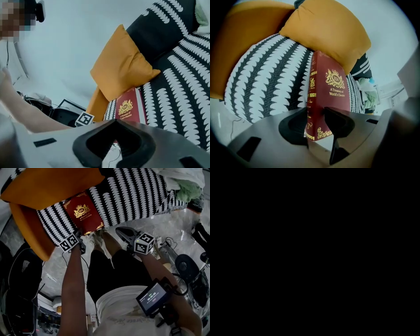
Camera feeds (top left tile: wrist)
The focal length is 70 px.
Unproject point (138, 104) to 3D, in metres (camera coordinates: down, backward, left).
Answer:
(0.089, -0.261, -0.144)

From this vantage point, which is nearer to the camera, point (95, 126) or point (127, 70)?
point (95, 126)

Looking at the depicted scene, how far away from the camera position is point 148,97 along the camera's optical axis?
0.841 feet

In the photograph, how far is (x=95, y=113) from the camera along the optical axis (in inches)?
22.70

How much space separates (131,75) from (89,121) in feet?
0.967

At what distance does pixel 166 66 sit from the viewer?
9.11 inches

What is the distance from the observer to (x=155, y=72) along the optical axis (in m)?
0.256

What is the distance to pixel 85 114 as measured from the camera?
1.054 ft

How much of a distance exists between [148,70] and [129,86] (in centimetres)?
13.3

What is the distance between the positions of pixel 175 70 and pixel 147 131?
0.941 ft

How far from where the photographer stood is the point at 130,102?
297mm

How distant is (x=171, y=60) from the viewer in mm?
213

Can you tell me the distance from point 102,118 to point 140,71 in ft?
1.683

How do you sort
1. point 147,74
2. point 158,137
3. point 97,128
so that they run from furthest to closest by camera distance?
point 147,74
point 97,128
point 158,137

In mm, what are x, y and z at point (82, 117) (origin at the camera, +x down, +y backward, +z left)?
(157, -309, 111)

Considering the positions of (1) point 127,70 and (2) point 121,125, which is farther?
(1) point 127,70

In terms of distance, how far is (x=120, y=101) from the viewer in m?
0.373

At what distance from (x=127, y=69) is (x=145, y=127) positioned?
281 mm

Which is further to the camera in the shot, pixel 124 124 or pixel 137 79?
pixel 137 79

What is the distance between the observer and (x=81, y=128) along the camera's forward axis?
7.6cm

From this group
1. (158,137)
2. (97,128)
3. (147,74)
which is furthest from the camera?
(147,74)

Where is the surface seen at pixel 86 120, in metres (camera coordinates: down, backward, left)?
(0.168, -0.294, 0.089)

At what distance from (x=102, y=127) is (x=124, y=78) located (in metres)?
0.295
